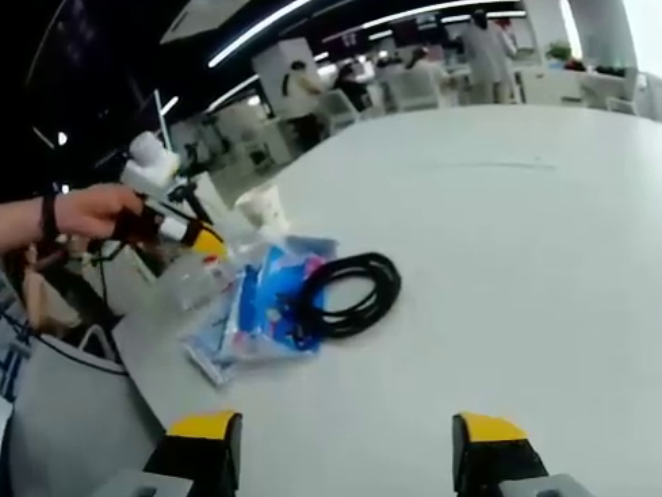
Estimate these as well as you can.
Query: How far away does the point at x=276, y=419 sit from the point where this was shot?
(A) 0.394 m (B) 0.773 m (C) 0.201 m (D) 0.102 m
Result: (C)
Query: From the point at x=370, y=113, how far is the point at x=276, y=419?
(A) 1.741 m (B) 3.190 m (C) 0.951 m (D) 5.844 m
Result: (B)
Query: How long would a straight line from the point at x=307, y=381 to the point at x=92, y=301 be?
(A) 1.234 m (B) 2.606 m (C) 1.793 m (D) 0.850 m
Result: (C)
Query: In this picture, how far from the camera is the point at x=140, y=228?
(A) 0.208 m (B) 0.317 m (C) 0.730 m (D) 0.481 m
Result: (B)
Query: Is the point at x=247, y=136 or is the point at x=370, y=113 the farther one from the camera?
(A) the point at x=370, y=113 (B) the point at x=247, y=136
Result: (B)
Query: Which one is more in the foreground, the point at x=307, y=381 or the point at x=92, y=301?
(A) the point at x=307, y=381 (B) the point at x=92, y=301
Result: (A)
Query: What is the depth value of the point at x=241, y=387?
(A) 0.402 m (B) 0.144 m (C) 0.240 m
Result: (C)
